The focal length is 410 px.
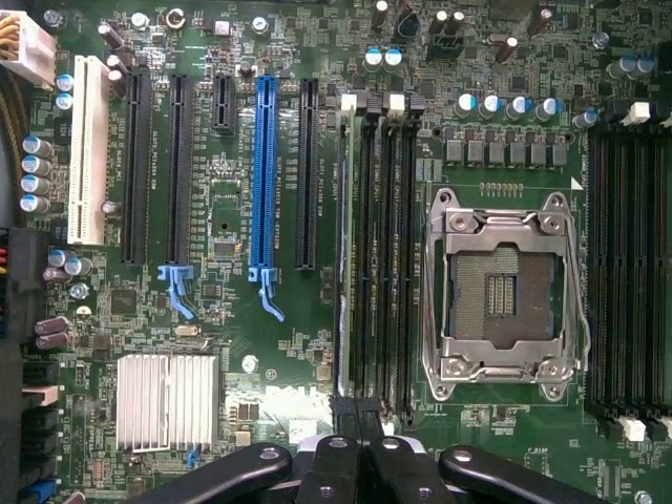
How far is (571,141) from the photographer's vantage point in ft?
0.674

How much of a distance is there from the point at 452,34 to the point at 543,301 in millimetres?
139

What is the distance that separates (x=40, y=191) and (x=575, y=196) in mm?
260

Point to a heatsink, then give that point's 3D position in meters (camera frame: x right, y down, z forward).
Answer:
[166, 398], at (-0.078, 0.065, 0.189)

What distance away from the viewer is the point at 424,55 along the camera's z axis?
0.671ft

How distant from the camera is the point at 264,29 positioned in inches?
7.94

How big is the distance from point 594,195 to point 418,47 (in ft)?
0.376

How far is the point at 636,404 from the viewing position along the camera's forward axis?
0.198m

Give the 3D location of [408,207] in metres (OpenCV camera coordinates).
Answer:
(0.036, -0.024, 0.201)

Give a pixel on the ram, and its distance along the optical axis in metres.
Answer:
[342,264], 0.199 metres

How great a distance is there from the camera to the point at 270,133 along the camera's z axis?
19.4cm

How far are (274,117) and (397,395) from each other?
145 millimetres

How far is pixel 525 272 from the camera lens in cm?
20.0

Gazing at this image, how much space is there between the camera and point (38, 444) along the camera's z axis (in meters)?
0.189

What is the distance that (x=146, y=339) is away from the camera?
198 millimetres

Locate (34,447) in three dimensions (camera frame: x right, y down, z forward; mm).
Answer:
(-138, 88, 188)
